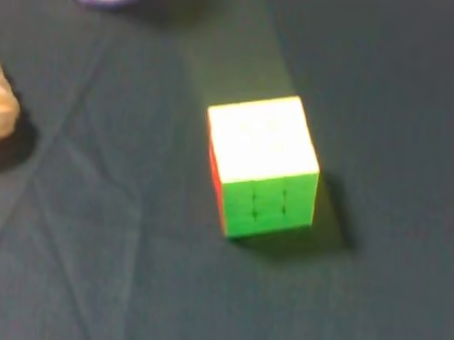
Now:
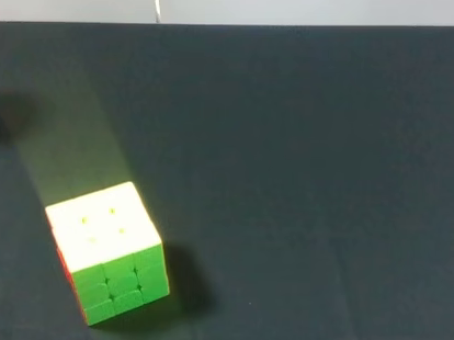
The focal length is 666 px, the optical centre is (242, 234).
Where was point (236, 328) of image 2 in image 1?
[374, 276]
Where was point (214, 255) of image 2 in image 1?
[367, 193]
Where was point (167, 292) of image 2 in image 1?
[309, 222]
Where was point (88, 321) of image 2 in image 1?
[226, 233]
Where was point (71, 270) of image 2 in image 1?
[223, 180]
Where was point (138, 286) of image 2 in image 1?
[283, 210]
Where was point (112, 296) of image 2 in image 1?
[255, 214]
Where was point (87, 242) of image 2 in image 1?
[243, 154]
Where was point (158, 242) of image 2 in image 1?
[315, 171]
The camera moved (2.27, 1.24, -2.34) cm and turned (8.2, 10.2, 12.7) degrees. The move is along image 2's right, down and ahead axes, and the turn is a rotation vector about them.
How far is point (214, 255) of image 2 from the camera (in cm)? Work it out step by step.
Match in image 1: (367, 193)
Lens distortion: small
Corrected for the turn = (367, 193) rotated by (-8.2, -10.2, -12.7) degrees = (246, 275)
Shift in x = 246 - 214 = 32 px
Pixels from centre = 246 - 242 = 4 px
Depth = (focal length × move right - pixels from centre × move ahead) / shift = (666 × 2.27 - 4 × (-2.34)) / 32 = (1511.82 - (-9.36)) / 32 = 1521.18 / 32 = 47.5 cm
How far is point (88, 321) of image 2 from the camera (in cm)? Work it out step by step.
Match in image 1: (226, 233)
Lens distortion: small
Corrected for the turn = (226, 233) rotated by (-8.2, -10.2, -12.7) degrees = (117, 346)
Shift in x = 117 - 88 = 29 px
Pixels from centre = 117 - 242 = -125 px
Depth = (focal length × move right - pixels from centre × move ahead) / shift = (666 × 2.27 - (-125) × (-2.34)) / 29 = (1511.82 - 292.5) / 29 = 1219.32 / 29 = 42.0 cm
